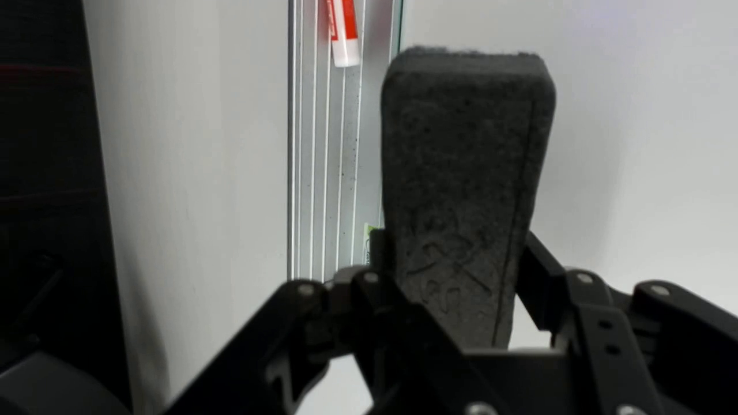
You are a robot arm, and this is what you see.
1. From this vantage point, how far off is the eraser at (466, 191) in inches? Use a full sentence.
From the lens, the eraser at (466, 191) is about 5.2 inches away.
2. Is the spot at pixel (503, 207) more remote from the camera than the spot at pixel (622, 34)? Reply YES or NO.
NO.
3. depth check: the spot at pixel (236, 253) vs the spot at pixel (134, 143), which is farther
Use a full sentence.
Of the spot at pixel (236, 253) and the spot at pixel (134, 143), the one sitting further away is the spot at pixel (134, 143).
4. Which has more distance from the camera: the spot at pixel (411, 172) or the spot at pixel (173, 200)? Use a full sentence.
Of the spot at pixel (173, 200) and the spot at pixel (411, 172), the camera is farther from the spot at pixel (173, 200).
